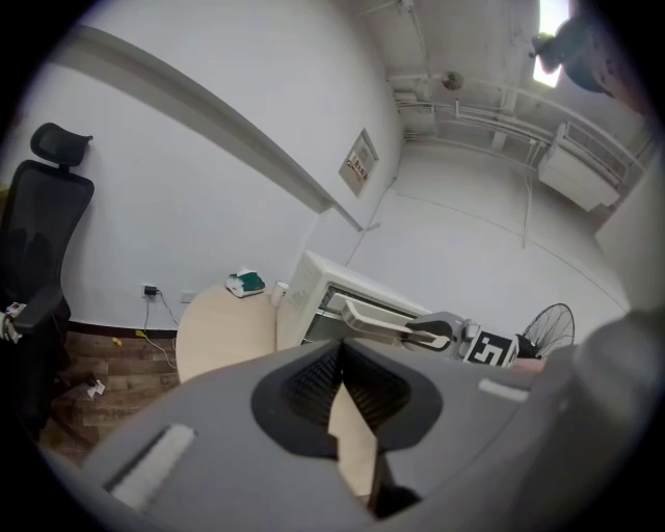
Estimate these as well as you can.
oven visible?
Yep
